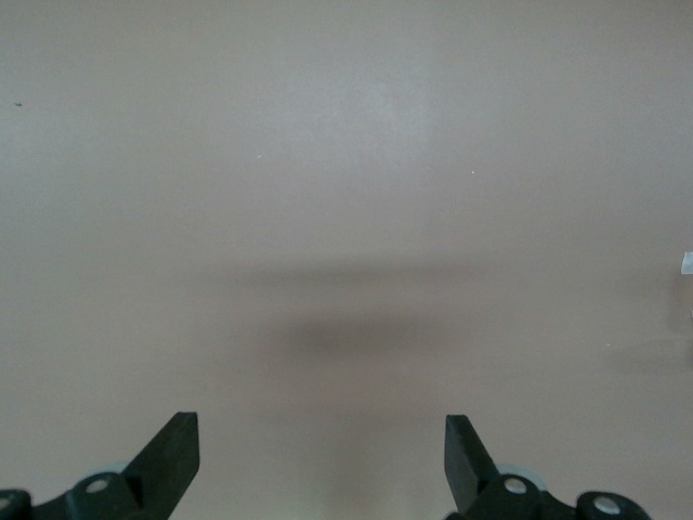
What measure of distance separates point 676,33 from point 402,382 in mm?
558

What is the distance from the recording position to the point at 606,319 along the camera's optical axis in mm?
577

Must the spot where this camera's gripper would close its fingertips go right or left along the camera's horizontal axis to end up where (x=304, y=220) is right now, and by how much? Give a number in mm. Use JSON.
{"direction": "left", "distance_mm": 50}

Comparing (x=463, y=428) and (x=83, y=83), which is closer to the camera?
(x=463, y=428)

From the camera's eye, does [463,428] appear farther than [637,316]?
No

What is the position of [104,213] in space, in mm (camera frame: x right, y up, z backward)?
(-331, 68, -563)

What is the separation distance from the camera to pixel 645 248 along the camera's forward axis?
0.556m

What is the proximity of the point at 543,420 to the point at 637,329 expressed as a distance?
0.184m

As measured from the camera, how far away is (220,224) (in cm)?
56.2

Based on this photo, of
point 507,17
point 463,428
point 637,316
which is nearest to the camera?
point 463,428

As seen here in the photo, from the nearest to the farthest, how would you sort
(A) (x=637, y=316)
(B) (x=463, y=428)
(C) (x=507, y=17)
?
(B) (x=463, y=428), (C) (x=507, y=17), (A) (x=637, y=316)

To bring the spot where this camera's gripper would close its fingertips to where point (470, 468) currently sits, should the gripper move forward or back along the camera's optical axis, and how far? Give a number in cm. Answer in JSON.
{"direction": "back", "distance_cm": 4.8}

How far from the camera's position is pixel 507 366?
594 mm

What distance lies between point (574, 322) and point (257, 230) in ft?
1.490

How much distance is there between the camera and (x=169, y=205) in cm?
55.8

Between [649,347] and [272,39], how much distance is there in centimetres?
65.2

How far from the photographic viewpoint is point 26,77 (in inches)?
20.81

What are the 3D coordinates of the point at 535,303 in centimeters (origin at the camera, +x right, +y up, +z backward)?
(25.5, -5.4, -57.5)

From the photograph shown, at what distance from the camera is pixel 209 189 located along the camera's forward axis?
1.814 feet

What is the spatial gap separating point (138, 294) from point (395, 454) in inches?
17.34

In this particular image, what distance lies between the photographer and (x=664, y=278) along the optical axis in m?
0.564

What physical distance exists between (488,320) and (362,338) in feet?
0.583

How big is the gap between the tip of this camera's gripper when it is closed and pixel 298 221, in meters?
0.417

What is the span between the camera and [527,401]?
1.982 ft

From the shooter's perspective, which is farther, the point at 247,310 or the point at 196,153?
the point at 247,310

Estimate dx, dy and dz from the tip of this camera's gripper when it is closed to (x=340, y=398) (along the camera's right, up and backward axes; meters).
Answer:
(-0.003, -0.132, -0.446)

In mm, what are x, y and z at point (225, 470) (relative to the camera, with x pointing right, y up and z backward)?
(-190, -316, -639)
